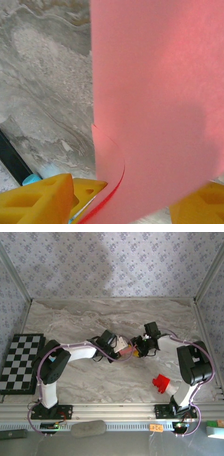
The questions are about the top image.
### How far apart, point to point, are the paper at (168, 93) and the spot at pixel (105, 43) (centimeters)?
around 4.3cm

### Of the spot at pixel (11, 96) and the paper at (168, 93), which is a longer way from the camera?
the spot at pixel (11, 96)

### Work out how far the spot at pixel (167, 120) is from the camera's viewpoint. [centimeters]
around 9.6cm

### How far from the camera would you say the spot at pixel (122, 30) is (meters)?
around 0.087m

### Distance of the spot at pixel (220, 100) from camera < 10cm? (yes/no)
yes

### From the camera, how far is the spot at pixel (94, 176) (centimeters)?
around 21.6cm

